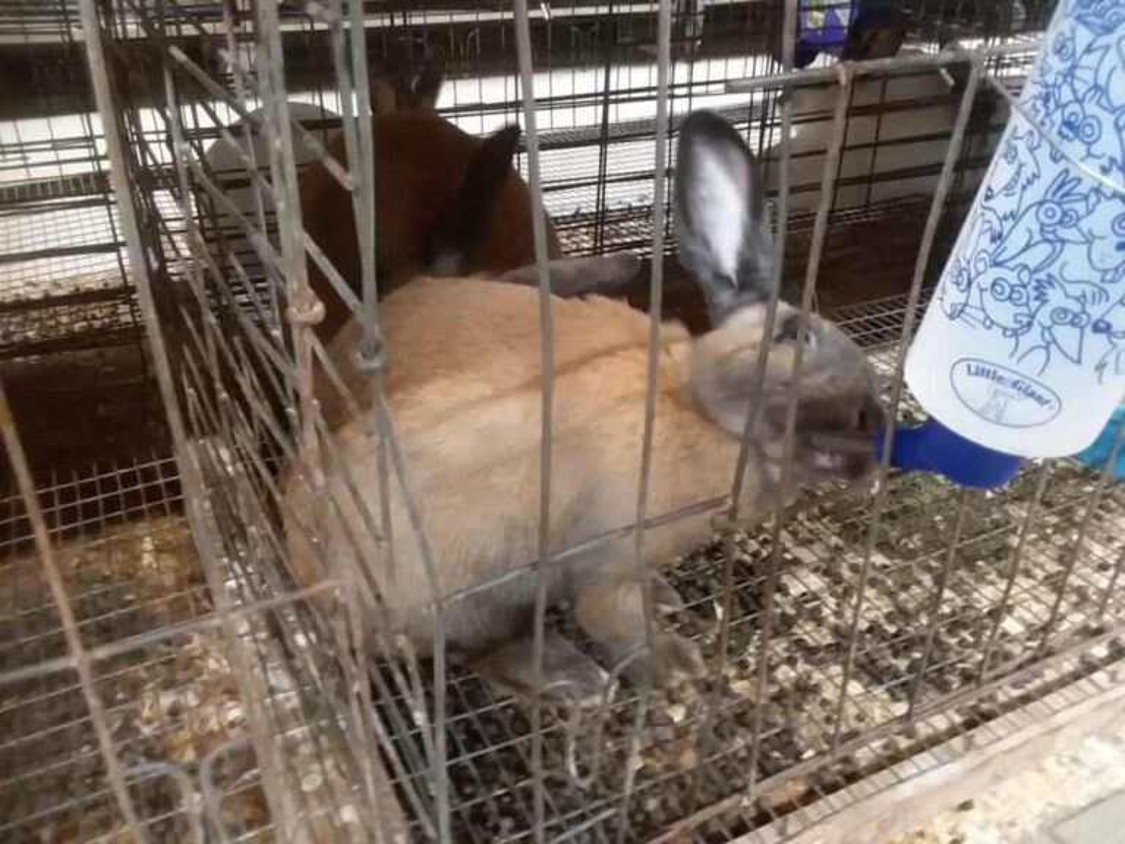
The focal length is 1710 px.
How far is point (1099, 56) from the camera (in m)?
0.661
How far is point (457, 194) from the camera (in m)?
1.242
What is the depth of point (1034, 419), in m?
0.708
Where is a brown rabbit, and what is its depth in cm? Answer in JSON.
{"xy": [591, 441], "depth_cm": 92.1}
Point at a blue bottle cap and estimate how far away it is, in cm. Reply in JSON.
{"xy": [948, 456], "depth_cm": 77.2}
